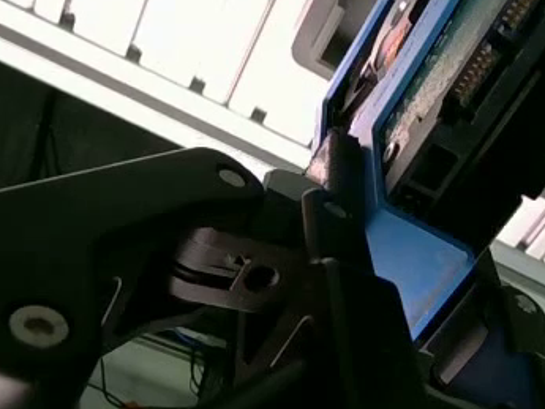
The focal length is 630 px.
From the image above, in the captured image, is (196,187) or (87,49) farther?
(87,49)

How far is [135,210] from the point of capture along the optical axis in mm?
95

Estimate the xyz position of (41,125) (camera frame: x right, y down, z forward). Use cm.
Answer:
(-42.7, -14.6, 124.1)

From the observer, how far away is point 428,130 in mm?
123

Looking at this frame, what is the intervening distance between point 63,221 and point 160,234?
0.58 inches

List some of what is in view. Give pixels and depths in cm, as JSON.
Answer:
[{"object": "disk", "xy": [520, 7], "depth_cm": 11.0}]

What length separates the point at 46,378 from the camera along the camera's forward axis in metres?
0.07

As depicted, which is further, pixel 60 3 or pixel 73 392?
pixel 60 3

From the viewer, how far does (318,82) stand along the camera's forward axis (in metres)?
0.38

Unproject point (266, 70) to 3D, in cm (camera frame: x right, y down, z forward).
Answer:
(-0.3, -7.9, 37.7)

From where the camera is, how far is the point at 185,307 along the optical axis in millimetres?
109

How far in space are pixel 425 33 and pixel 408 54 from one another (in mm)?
10

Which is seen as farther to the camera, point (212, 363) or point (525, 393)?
point (212, 363)

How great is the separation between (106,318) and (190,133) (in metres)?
0.32

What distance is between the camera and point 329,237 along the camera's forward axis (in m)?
0.11

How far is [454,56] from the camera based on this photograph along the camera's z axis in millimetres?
127

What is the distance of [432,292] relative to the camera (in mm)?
133

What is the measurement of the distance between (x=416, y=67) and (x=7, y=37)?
310mm
